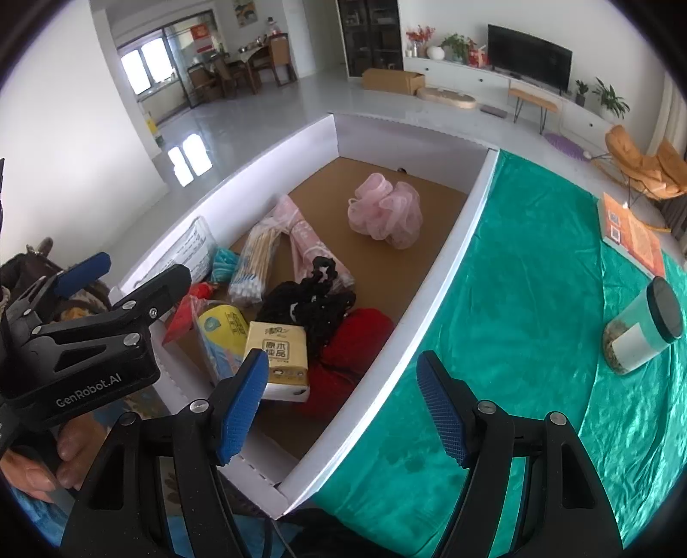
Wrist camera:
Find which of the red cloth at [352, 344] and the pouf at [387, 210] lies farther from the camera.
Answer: The pouf
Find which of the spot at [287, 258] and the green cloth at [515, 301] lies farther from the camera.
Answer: The spot at [287, 258]
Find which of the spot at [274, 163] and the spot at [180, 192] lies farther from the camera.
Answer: The spot at [180, 192]
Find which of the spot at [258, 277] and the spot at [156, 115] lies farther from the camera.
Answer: The spot at [156, 115]
